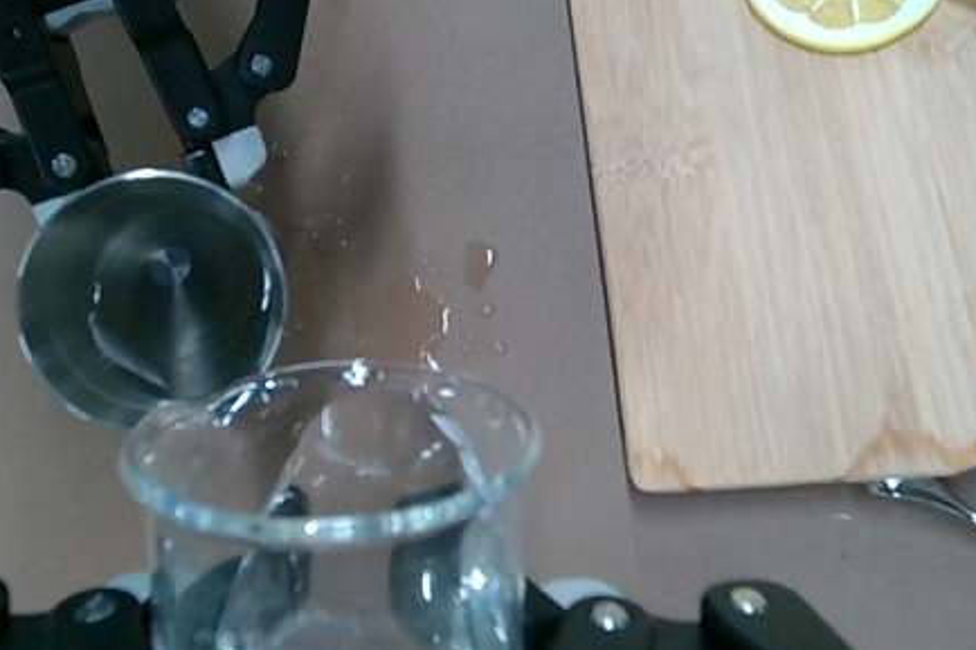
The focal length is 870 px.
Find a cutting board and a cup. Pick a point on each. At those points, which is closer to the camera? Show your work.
Cutting board: at (873, 257), depth ≈ 23.5 cm
Cup: at (284, 624), depth ≈ 10.3 cm
Depths: 10.3 < 23.5
Closer: cup
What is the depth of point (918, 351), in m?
0.23
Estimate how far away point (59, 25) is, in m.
0.20
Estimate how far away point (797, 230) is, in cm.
24.3
